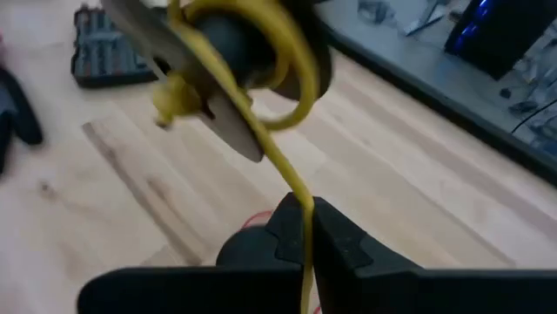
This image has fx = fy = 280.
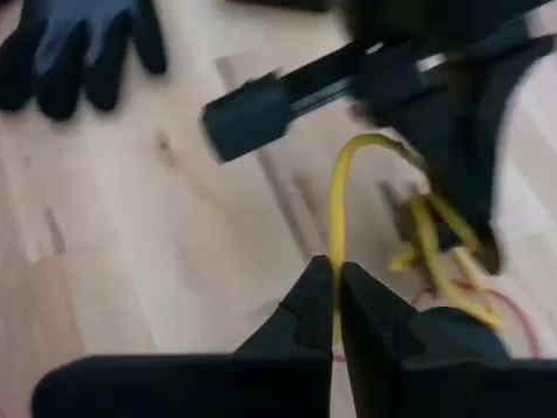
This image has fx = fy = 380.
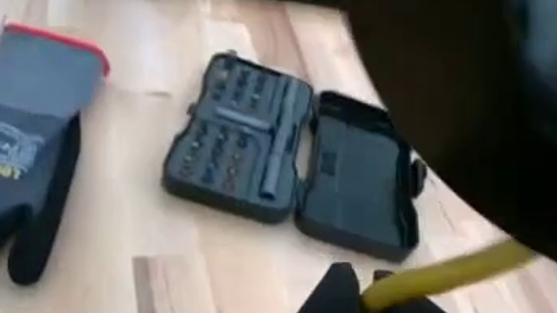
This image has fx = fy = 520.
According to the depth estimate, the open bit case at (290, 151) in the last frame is 39.0 cm from the camera.
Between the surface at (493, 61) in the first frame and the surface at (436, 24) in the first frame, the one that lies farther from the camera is the surface at (436, 24) in the first frame.
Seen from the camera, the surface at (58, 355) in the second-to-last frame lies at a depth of 18.5 cm.
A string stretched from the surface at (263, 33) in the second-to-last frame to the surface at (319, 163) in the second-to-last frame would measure 10.9 cm.
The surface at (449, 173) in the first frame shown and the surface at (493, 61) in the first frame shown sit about 229.9 cm from each other.
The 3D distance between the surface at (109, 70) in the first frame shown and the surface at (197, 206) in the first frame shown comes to 20.0 cm.
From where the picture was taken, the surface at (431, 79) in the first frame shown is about 192.4 cm away.
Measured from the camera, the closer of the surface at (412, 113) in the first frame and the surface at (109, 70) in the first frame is the surface at (109, 70) in the first frame.
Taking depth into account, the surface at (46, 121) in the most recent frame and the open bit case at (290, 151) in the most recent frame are 16.5 cm apart.
